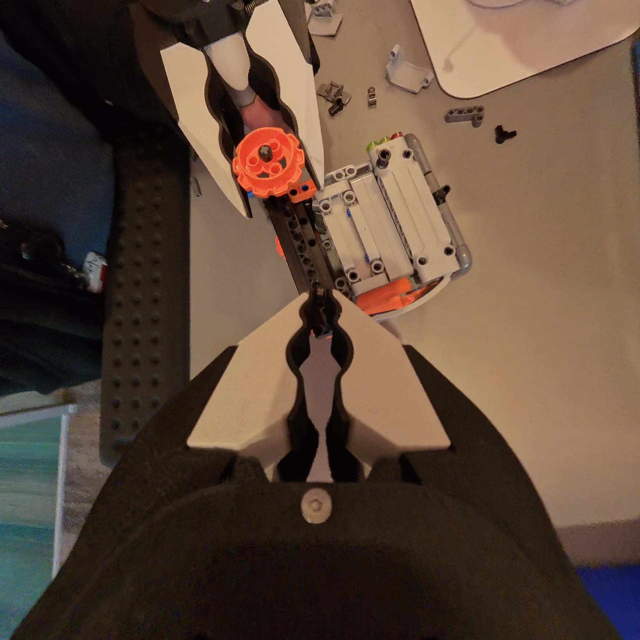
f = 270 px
Q: Estimate depth: the large wheel seen at 266,169. Report lengths in centimeters. No need to be exact. Use a full sentence.
A: The large wheel seen at 266,169 is at a depth of 15 cm.
Q: If I'm looking through this camera, how far away is the point at 4,201? Report lengths in centimeters. No need to be exact. Use a full sentence.
A: The distance from the camera to the point at 4,201 is 21 cm.
Q: I'd like the distance from the camera to the point at 565,472. Report lengths in centimeters. No need to be exact. Use a full sentence.
A: The range from the camera to the point at 565,472 is 21 cm.
Q: The point at 425,71 or the point at 283,368, which one's closer? Use a full sentence.
A: Measured from the camera, the closer of the point at 283,368 and the point at 425,71 is the point at 283,368.
Q: Which is the closer of the two, the point at 305,621 or the point at 310,259? Use a full sentence.
A: Out of the point at 305,621 and the point at 310,259, closest to the camera is the point at 305,621.
Q: Depth to the point at 61,304, please. Report lengths in centimeters. No need to be exact. Tell me briefly.
A: The camera depth at the point at 61,304 is 26 cm.
Q: Between the point at 283,368 and the large wheel seen at 266,169, how far is it? Report lengths in centimeters. No need to be exact. Use a full sentence.
A: The large wheel seen at 266,169 and the point at 283,368 are 12 cm apart.
Q: how far the point at 4,201 from the point at 310,259
Report lengths in centimeters. No need to be exact. Use a full sentence.
A: The direct distance between the point at 4,201 and the point at 310,259 works out to 26 cm.
